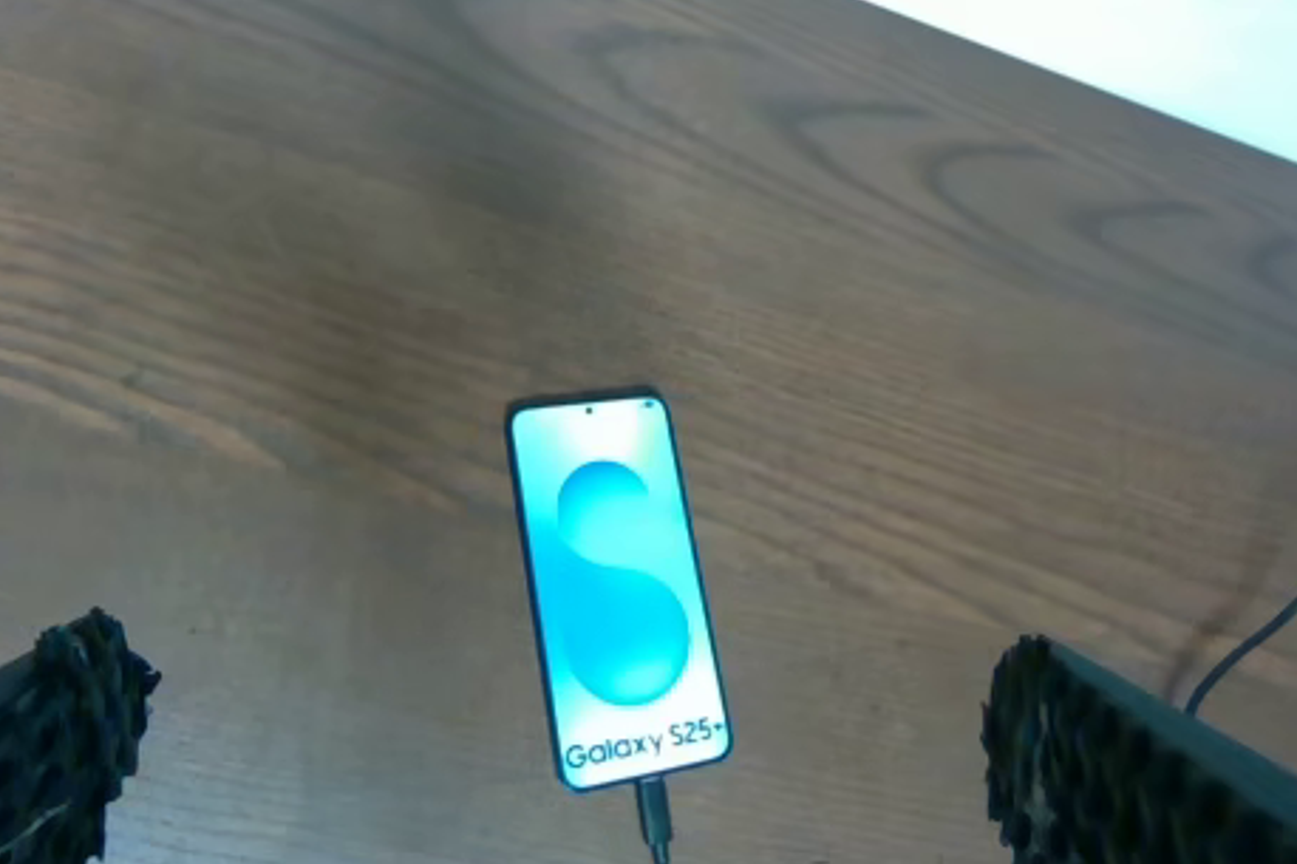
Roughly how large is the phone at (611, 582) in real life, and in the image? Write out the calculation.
Physical size ≈ 15.9 cm
Edges: (576, 396), (649, 774)
Apparent size = √((649 - 576)² + (774 - 396)²) = 385 px
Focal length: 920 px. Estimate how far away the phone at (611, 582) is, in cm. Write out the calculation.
Distance from the camera = focal length × physical size / apparent size = 920 × 15.9 / 385 = 38.0 cm
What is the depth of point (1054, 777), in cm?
8.6
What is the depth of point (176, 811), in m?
0.326
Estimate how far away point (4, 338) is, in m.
0.360
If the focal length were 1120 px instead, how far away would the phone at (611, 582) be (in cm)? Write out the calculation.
Distance from the camera = focal length × physical size / apparent size = 1120 × 15.9 / 385 = 46.3 cm
